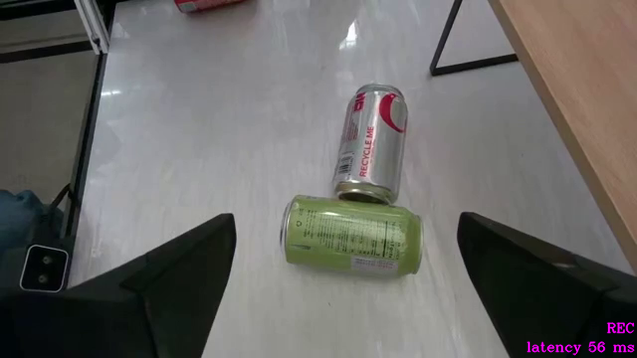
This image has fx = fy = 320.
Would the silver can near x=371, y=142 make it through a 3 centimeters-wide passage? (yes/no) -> No
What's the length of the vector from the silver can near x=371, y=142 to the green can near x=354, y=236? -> 9.1 centimeters
